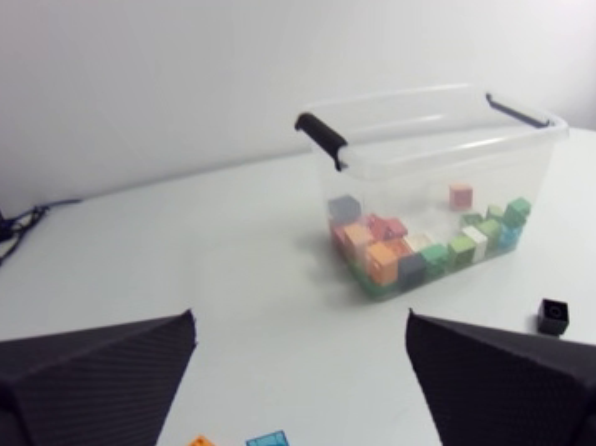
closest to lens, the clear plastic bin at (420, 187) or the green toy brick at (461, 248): the clear plastic bin
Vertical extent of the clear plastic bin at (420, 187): 18.2 cm
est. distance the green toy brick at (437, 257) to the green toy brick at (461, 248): 3.5 cm
